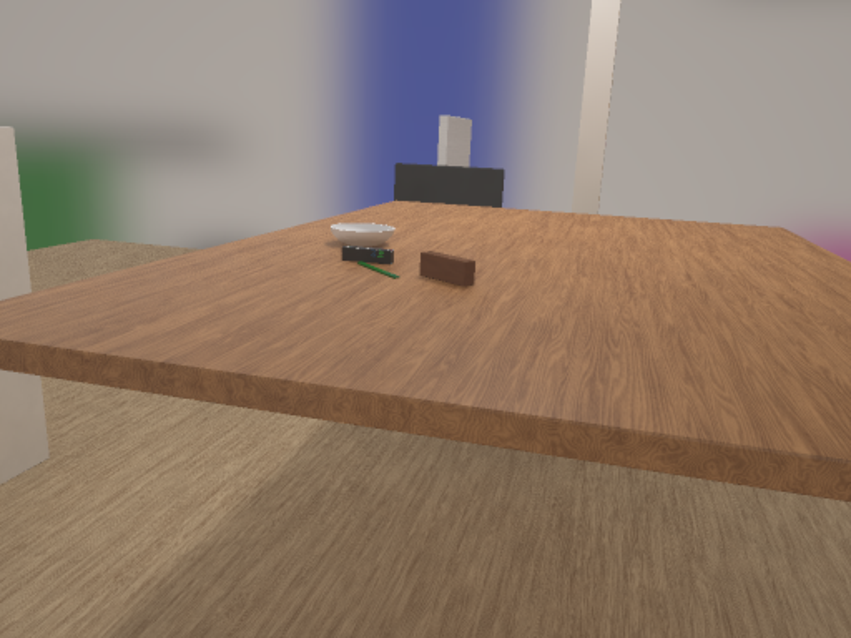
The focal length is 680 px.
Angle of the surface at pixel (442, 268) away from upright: 1°
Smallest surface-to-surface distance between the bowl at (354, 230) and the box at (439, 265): 8.9 inches
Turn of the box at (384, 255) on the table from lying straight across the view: 13°
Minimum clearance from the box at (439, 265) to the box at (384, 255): 3.3 inches
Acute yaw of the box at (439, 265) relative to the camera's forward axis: 43°
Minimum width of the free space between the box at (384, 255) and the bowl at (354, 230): 4.3 inches
